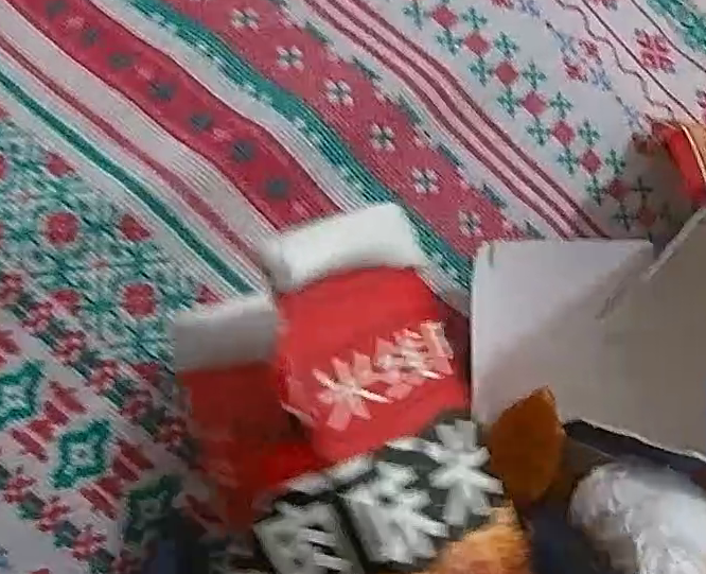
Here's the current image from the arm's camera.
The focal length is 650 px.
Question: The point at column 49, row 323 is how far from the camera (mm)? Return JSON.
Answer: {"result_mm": 121}

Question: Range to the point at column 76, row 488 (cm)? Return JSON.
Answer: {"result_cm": 11.6}

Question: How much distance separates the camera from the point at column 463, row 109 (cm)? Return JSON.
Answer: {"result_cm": 15.9}

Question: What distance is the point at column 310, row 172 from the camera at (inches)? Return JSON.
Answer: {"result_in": 5.6}

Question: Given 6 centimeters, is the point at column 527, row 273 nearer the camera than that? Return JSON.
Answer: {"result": false}

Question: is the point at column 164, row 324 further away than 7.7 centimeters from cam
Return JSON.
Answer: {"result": true}

